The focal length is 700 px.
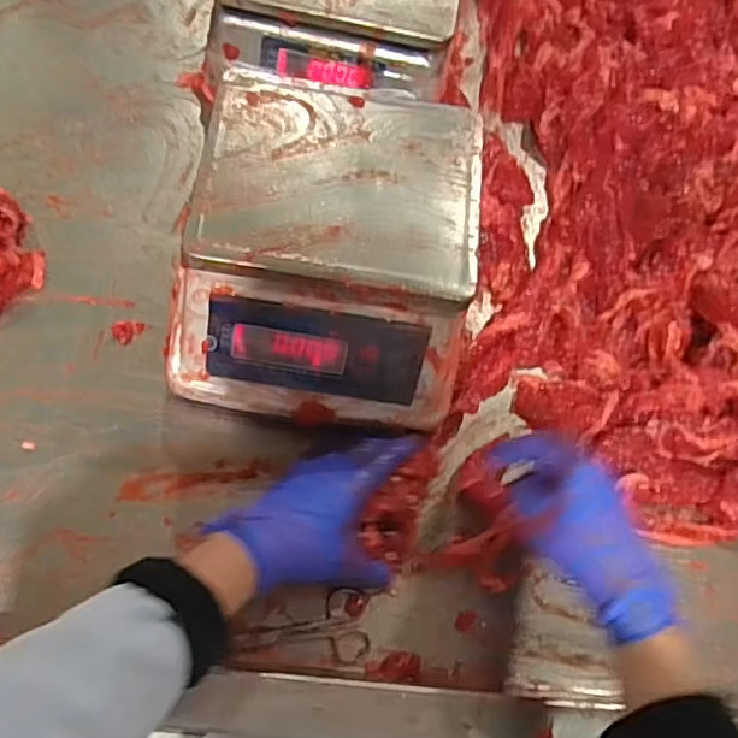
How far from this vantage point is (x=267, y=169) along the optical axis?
508 mm

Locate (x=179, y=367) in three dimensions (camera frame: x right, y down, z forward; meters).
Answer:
(-0.148, -0.001, 0.540)

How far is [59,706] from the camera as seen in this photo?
0.33 metres

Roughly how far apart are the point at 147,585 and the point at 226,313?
0.652 feet

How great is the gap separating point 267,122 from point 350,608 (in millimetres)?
374

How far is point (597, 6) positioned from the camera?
77.8cm

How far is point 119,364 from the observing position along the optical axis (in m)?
0.59

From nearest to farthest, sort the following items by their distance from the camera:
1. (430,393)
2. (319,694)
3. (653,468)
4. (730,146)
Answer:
(319,694) < (430,393) < (653,468) < (730,146)

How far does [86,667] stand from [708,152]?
2.224 ft

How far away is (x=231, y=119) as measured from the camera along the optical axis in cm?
51.8

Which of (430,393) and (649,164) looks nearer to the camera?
(430,393)

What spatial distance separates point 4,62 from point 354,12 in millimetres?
360

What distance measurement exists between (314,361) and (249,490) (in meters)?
0.12

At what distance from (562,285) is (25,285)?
488 mm

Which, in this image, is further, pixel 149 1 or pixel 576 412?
pixel 149 1

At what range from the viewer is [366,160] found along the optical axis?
524 mm

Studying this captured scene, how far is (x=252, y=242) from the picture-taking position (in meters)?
0.48

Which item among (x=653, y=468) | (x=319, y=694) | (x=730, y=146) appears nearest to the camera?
(x=319, y=694)

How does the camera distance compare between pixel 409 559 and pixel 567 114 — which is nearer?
pixel 409 559

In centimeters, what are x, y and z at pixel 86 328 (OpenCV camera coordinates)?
(-24.6, -3.6, 59.7)

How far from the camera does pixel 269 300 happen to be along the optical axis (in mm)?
504

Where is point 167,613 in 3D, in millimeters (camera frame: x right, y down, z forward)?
(-114, 139, 394)

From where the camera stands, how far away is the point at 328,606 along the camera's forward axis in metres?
0.54
